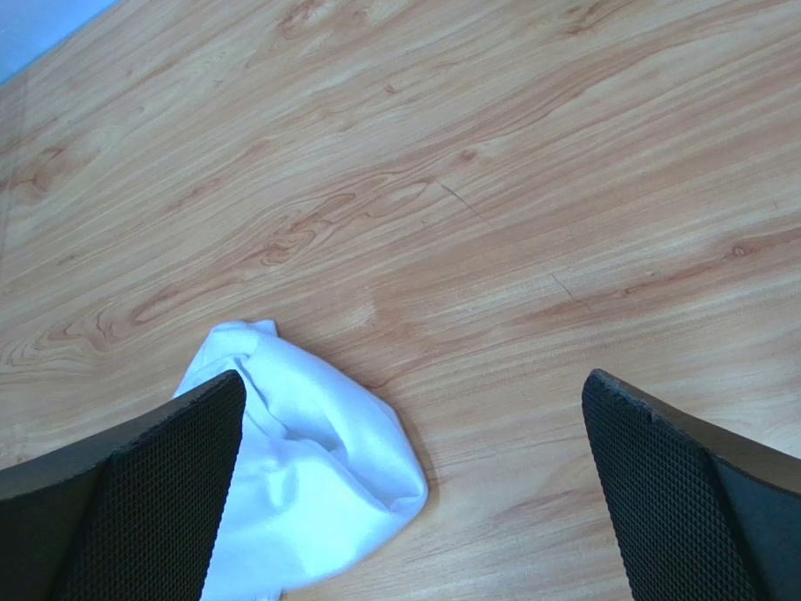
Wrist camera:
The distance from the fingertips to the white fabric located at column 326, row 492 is 185 millimetres.
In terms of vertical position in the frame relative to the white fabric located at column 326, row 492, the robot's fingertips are further up.
